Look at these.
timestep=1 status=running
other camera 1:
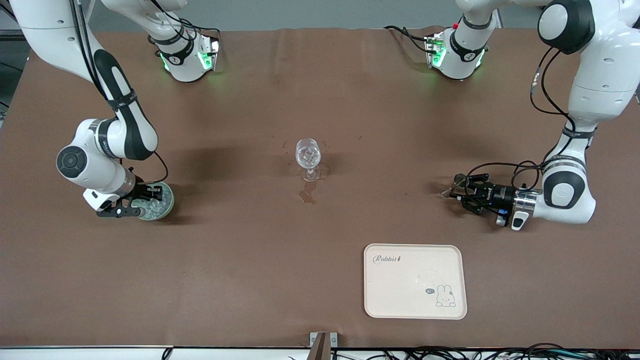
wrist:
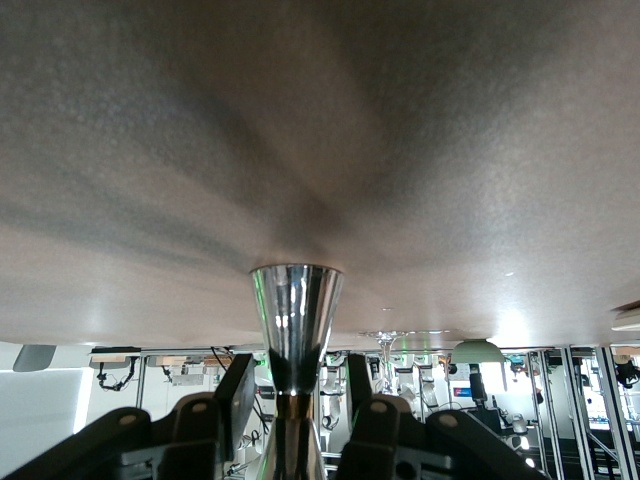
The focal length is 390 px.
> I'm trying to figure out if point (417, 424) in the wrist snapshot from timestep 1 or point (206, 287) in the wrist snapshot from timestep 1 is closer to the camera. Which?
point (417, 424) in the wrist snapshot from timestep 1
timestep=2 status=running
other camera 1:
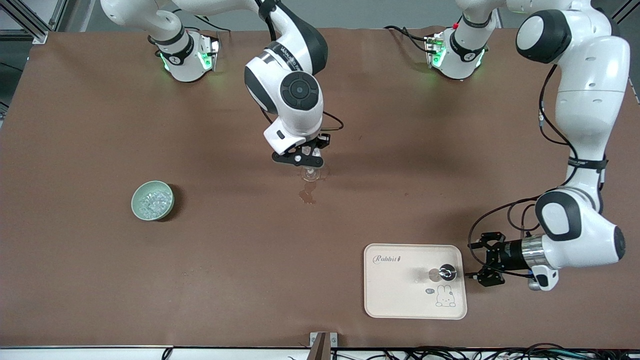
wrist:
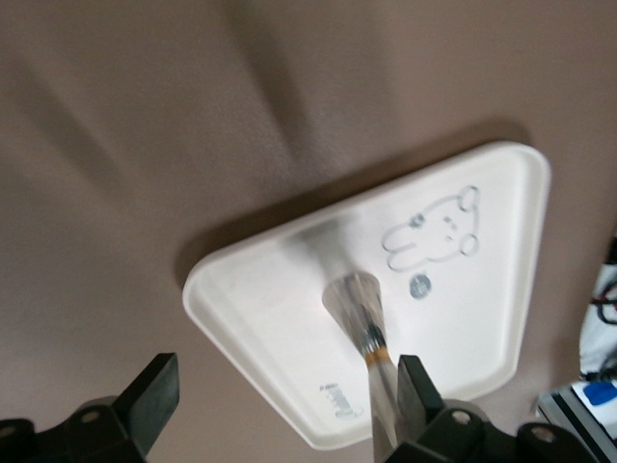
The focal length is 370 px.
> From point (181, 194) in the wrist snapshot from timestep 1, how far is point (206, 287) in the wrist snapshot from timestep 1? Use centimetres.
11.5
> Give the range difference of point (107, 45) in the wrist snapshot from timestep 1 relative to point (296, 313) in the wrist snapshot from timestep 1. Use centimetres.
-11.0
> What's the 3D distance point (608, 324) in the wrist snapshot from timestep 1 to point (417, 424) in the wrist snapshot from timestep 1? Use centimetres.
49.4
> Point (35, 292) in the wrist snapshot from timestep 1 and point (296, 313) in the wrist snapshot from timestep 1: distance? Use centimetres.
14.2
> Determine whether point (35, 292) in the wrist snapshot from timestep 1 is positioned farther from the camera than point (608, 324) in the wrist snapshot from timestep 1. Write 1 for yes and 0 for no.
0
